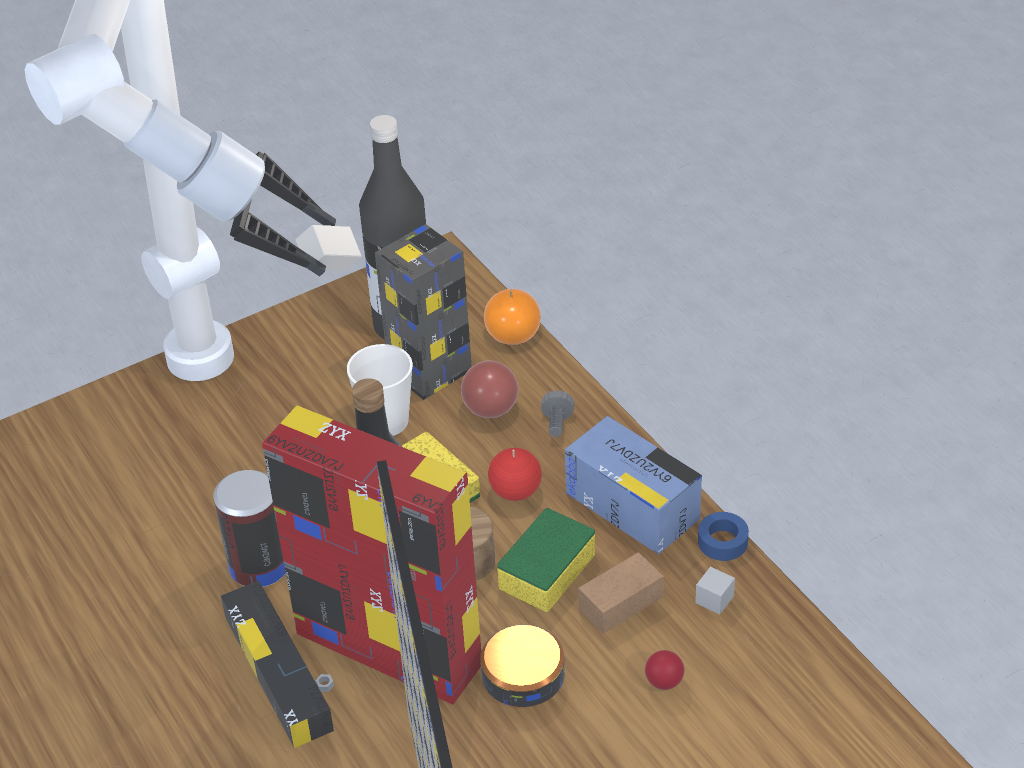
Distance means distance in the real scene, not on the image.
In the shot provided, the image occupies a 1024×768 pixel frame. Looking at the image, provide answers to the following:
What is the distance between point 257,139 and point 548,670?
2.356m

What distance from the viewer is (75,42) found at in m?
1.762

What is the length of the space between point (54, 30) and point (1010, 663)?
261.9cm

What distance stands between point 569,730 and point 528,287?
6.061 feet

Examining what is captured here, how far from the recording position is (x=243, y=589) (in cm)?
201.3

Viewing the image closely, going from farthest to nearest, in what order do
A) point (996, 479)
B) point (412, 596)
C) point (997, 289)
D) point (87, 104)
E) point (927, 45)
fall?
point (927, 45) > point (997, 289) > point (996, 479) > point (87, 104) > point (412, 596)

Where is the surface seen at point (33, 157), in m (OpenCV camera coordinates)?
(-1.009, -0.478, 4.047)

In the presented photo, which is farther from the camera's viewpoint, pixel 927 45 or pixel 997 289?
pixel 927 45

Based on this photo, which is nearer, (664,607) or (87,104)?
(87,104)

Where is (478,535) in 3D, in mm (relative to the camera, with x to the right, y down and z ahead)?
(-35, 160, 2031)

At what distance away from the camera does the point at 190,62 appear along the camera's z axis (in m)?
4.281

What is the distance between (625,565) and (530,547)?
10.3 centimetres

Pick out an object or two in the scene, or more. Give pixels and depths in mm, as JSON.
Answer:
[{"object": "box", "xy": [426, 307], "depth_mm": 2177}]

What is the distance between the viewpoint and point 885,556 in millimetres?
3159

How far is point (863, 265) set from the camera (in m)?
3.691

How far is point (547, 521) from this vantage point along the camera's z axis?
206.2 cm

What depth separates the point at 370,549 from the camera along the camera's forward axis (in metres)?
1.837

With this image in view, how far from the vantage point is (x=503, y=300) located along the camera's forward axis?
229.3cm
